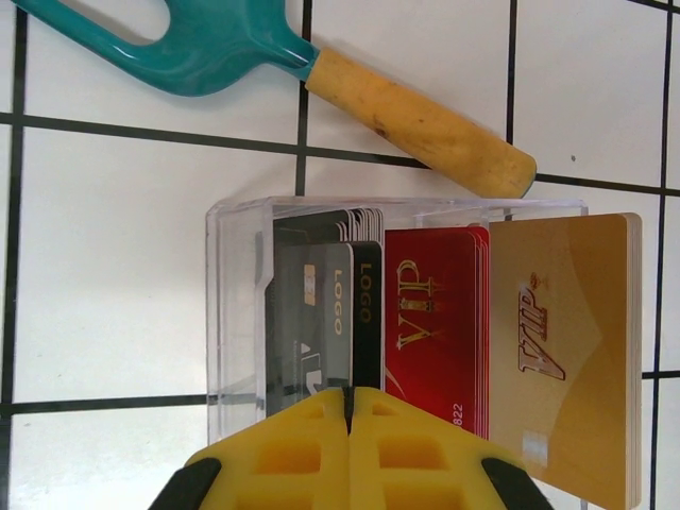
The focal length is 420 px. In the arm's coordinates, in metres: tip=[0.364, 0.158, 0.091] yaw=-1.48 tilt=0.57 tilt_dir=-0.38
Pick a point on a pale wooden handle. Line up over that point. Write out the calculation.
Pale wooden handle: at (459, 149)
Spot straight below the gripper: (292, 352)
Offset right in the picture ≈ 0.063 m
Offset up in the picture ≈ 0.080 m
Picture right, in the arm's axes = (cos(yaw), sin(yaw)) = (cos(-1.48), sin(-1.48)) = (0.091, -0.996)
Picture up, in the arm's axes = (-sin(yaw), cos(yaw)) = (0.996, 0.091)
Move = offset right × picture right + offset up × picture up = 0.063 × (0.091, -0.996) + 0.080 × (0.996, 0.091) = (0.085, -0.055) m
New position = tip + move = (0.364, 0.158) + (0.085, -0.055) = (0.449, 0.103) m
Distance to move = √(0.085² + (-0.055)²) = 0.101 m
Lined up before the move (within 0.02 m)? 0.101 ≥ 0.02, so no
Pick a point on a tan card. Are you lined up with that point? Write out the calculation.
Tan card: at (560, 363)
Spot straight below the gripper: (292, 352)
Offset right in the picture ≈ 0.073 m
Offset up in the picture ≈ 0.002 m
Picture right, in the arm's axes = (cos(yaw), sin(yaw)) = (cos(-1.48), sin(-1.48)) = (0.091, -0.996)
Picture up, in the arm's axes = (-sin(yaw), cos(yaw)) = (0.996, 0.091)
Move = offset right × picture right + offset up × picture up = 0.073 × (0.091, -0.996) + 0.002 × (0.996, 0.091) = (0.009, -0.073) m
New position = tip + move = (0.364, 0.158) + (0.009, -0.073) = (0.373, 0.085) m
Distance to move = √(0.009² + (-0.073)²) = 0.074 m
Lined up (within 0.02 m)? 0.074 ≥ 0.02, so no
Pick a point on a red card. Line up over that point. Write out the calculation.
Red card: at (436, 294)
Spot straight below the gripper: (292, 352)
Offset right in the picture ≈ 0.035 m
Offset up in the picture ≈ 0.024 m
Picture right, in the arm's axes = (cos(yaw), sin(yaw)) = (cos(-1.48), sin(-1.48)) = (0.091, -0.996)
Picture up, in the arm's axes = (-sin(yaw), cos(yaw)) = (0.996, 0.091)
Move = offset right × picture right + offset up × picture up = 0.035 × (0.091, -0.996) + 0.024 × (0.996, 0.091) = (0.027, -0.033) m
New position = tip + move = (0.364, 0.158) + (0.027, -0.033) = (0.391, 0.125) m
Distance to move = √(0.027² + (-0.033)²) = 0.043 m
Lined up before the move (within 0.02 m)? 0.043 ≥ 0.02, so no
